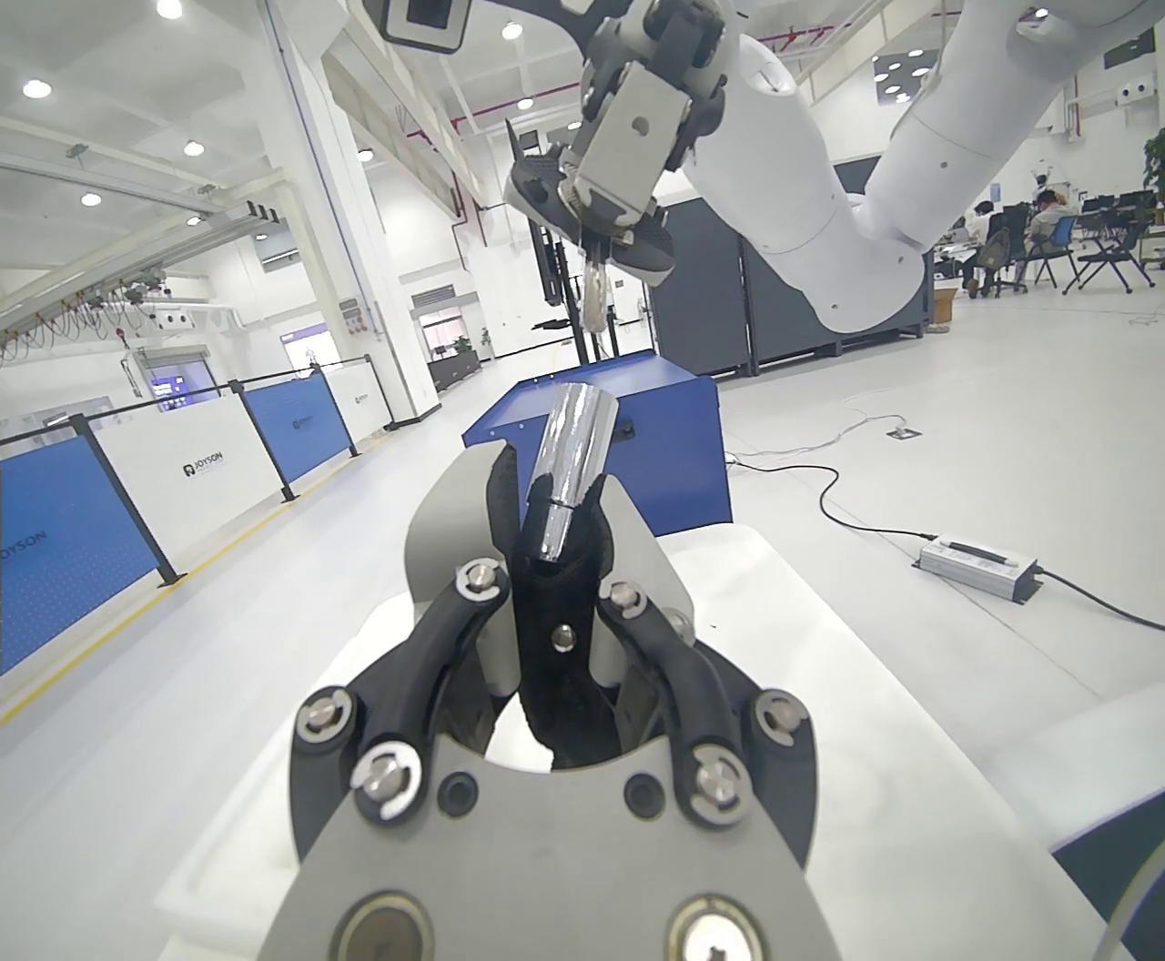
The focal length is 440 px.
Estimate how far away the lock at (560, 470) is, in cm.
13.0
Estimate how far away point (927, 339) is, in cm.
375.8
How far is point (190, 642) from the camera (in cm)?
200.3
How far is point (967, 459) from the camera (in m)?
1.796
